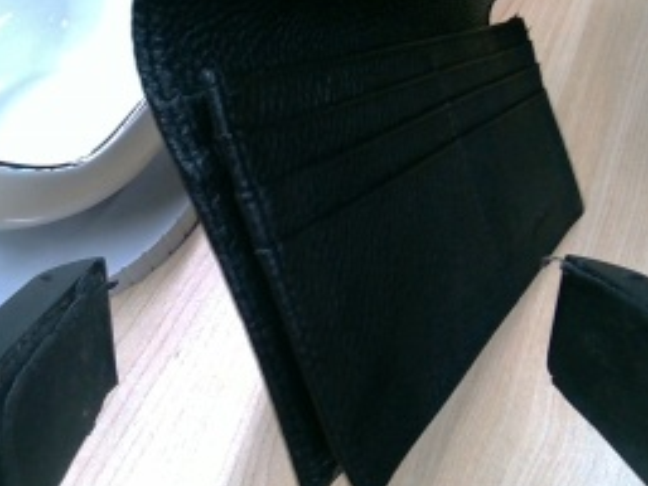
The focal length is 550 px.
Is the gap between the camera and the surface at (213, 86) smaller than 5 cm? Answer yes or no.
no
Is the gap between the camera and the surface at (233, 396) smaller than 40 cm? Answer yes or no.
yes
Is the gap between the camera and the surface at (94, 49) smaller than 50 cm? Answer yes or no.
yes
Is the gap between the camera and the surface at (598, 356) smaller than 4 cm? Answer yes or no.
no
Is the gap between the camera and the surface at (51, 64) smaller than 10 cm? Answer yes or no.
no
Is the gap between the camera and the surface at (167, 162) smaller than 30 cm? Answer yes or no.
yes
